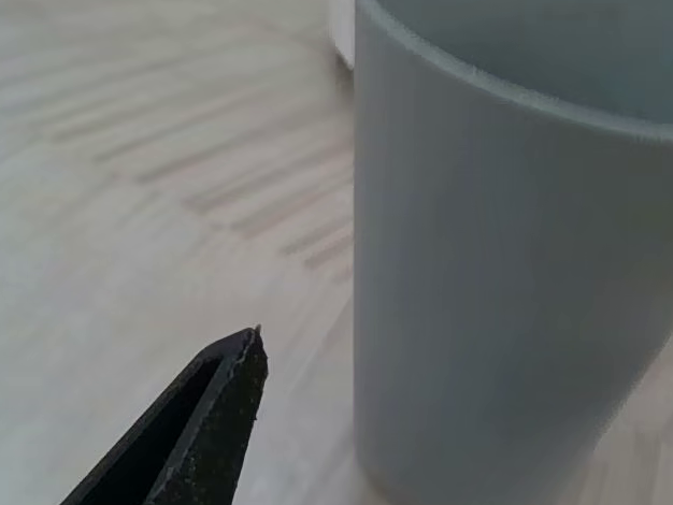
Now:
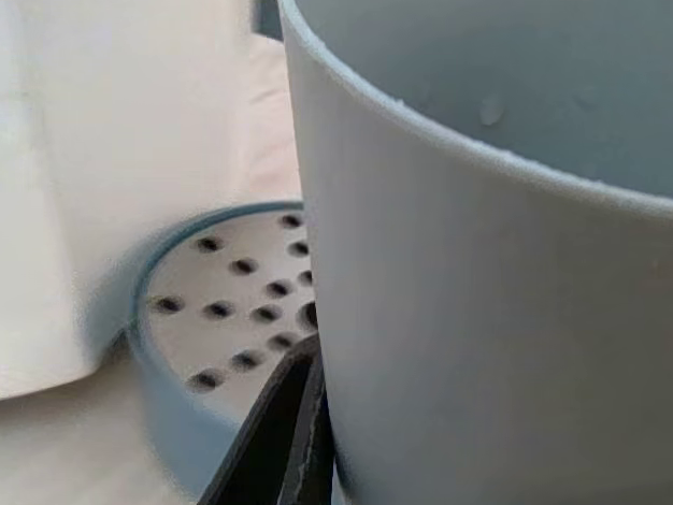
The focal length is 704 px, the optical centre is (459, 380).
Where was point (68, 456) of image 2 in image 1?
out of view
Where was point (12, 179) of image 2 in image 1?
out of view
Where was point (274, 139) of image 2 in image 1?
out of view
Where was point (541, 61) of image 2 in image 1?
out of view
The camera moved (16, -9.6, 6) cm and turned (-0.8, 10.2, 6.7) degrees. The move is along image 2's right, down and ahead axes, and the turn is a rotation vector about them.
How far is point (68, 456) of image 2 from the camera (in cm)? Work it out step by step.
Match in image 1: out of view, so can't triangulate
Depth by eye ≈ 24.6 cm
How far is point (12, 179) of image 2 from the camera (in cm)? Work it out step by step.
Match in image 1: out of view, so can't triangulate
Depth by eye ≈ 19.2 cm
